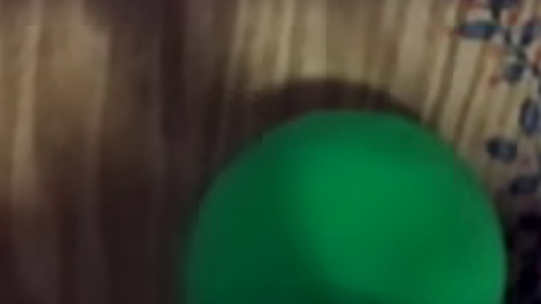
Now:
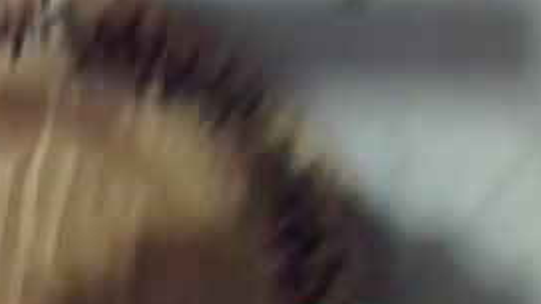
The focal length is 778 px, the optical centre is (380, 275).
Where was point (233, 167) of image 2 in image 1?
out of view
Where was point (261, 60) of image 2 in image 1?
out of view
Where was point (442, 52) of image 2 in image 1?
out of view
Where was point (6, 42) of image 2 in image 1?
out of view
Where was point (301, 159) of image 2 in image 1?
out of view
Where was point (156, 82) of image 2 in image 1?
out of view
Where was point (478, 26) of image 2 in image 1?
out of view
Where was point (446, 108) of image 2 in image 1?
out of view
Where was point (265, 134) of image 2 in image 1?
out of view
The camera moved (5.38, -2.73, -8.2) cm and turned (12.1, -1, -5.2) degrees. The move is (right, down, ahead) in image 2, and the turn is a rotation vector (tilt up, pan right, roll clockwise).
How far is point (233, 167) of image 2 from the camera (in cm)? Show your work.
Match in image 1: out of view, so can't triangulate
Depth ≈ 24.5 cm
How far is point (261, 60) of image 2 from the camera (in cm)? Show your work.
Match in image 1: out of view, so can't triangulate
Depth ≈ 25.0 cm
